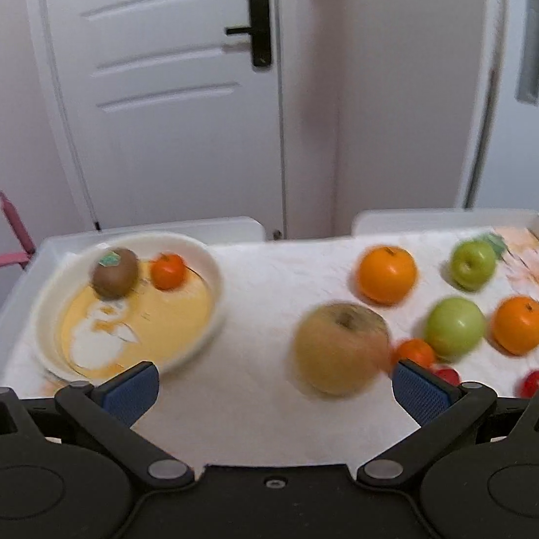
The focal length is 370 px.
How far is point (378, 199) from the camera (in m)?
0.837
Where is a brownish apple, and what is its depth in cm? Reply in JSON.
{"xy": [339, 346], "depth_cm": 23.7}
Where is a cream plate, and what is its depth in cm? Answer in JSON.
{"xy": [202, 255], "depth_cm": 36.3}
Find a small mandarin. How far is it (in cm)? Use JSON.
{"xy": [169, 270], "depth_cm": 34.4}
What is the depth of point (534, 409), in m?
0.070
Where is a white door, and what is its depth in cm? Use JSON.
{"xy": [162, 78], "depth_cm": 98.9}
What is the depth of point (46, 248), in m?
0.371
